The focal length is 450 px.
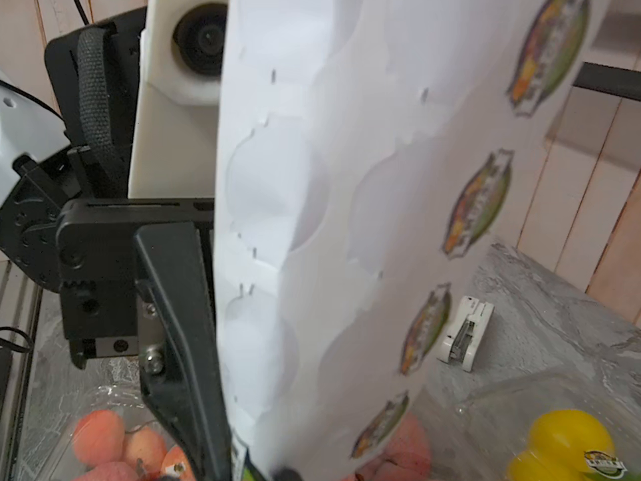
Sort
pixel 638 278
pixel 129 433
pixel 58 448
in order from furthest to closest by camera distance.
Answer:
pixel 638 278 > pixel 129 433 > pixel 58 448

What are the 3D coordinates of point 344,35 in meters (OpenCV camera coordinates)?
(0.002, -0.026, 0.063)

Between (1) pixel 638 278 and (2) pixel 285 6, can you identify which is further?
(1) pixel 638 278

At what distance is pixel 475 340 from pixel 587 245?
0.262m

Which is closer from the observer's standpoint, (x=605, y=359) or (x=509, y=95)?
(x=509, y=95)

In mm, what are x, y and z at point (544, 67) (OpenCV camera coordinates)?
(33, -25, 77)

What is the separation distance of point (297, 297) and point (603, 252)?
2.288 feet

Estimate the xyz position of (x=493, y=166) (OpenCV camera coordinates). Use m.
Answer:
(0.028, -0.011, 0.082)

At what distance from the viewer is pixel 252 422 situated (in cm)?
8.7

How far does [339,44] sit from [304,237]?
27mm

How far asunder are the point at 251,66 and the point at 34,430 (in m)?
0.467

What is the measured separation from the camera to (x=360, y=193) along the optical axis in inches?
2.84

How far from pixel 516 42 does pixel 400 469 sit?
1.160ft

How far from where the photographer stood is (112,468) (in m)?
0.314

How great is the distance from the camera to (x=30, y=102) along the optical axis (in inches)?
8.89

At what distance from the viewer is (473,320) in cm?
55.7

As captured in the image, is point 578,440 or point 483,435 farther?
point 483,435

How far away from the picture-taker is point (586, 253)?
694 mm

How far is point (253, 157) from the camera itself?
7.5 centimetres

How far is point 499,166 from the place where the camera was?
0.083m

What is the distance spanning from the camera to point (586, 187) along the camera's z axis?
68.3 centimetres

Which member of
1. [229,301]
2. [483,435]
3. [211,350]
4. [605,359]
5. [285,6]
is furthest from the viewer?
[605,359]
